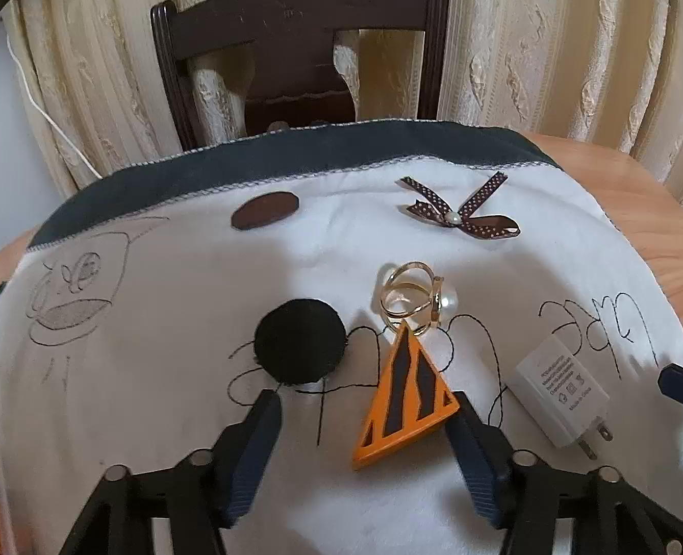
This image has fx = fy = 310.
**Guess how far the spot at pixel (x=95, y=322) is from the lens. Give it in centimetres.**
15.9

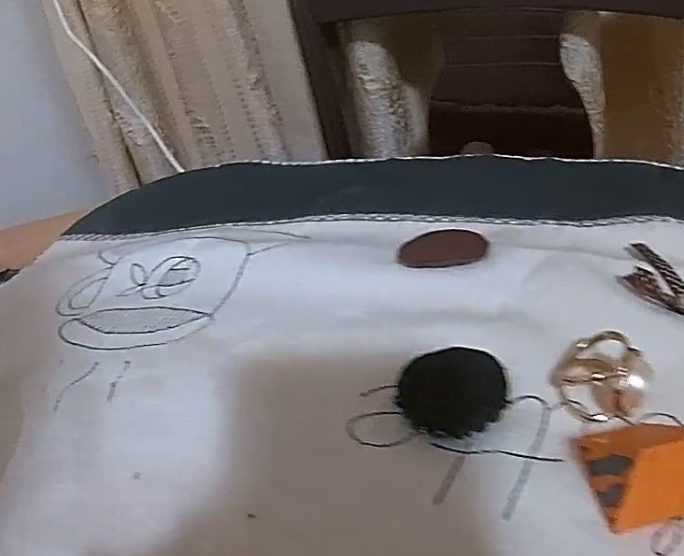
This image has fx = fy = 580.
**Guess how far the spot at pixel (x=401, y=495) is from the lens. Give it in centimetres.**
17.5

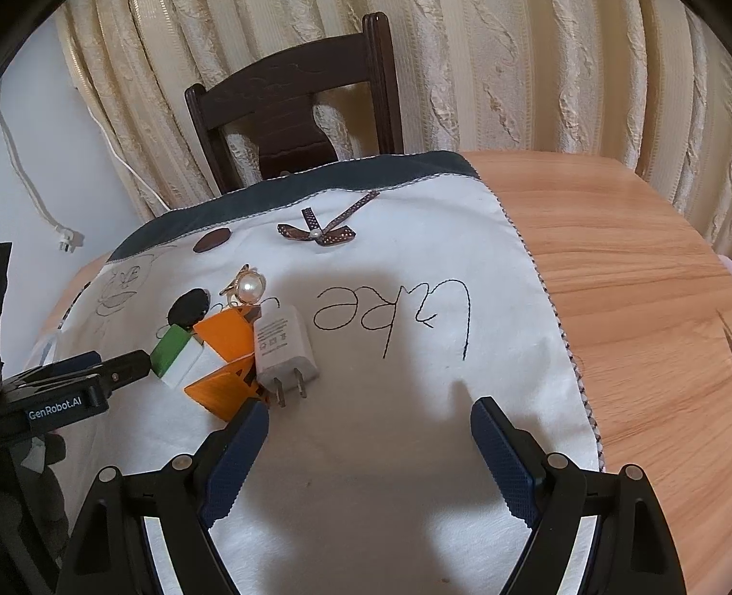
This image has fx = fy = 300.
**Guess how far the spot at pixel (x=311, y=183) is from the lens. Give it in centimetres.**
33.0

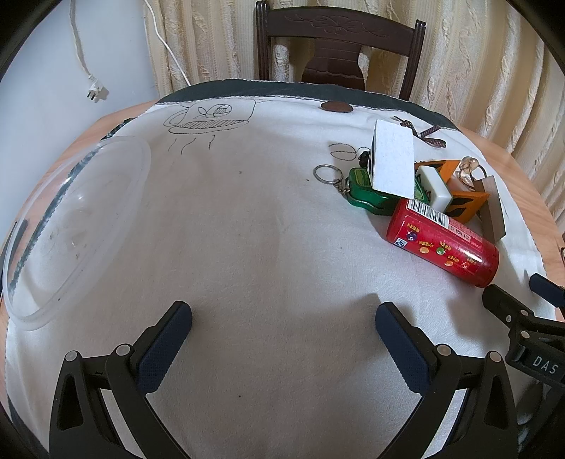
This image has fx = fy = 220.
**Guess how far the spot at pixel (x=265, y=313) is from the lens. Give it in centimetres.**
10.9

